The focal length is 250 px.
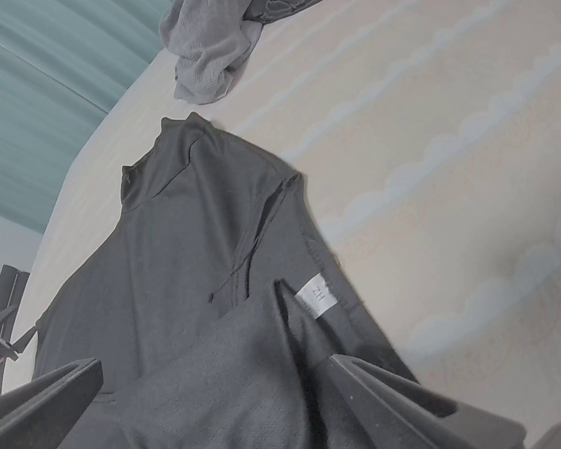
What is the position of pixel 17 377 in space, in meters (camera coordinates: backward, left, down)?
(-0.348, 0.682, 0.426)

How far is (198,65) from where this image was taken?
27.1cm

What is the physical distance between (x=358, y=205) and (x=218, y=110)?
228 millimetres

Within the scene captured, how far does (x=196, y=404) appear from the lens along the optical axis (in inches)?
5.06

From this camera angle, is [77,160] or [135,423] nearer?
[135,423]

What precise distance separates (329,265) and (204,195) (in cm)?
12.7

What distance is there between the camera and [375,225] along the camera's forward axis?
140 millimetres

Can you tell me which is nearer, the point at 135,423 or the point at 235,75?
the point at 135,423

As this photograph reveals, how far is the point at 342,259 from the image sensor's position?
141 millimetres

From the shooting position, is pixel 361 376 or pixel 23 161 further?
pixel 23 161

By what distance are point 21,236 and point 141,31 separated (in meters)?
2.31

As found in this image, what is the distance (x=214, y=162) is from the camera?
0.23 meters

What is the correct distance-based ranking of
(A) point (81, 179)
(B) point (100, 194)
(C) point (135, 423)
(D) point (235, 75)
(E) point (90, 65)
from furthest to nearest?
(E) point (90, 65) > (A) point (81, 179) > (B) point (100, 194) > (D) point (235, 75) > (C) point (135, 423)

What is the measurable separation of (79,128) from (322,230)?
1951 mm

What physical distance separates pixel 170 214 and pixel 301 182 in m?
0.14

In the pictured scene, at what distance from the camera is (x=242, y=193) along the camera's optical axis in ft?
0.65

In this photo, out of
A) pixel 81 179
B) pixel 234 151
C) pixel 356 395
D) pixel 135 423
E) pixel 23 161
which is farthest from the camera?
pixel 23 161

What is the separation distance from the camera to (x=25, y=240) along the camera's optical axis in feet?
5.44

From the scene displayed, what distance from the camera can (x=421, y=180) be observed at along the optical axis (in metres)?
0.14

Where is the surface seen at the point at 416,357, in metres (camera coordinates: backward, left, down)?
(-0.102, -0.065, 0.057)

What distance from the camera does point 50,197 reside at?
5.363 ft

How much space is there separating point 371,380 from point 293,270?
84 mm

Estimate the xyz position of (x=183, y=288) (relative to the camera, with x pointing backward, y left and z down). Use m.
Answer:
(-0.182, 0.075, 0.051)
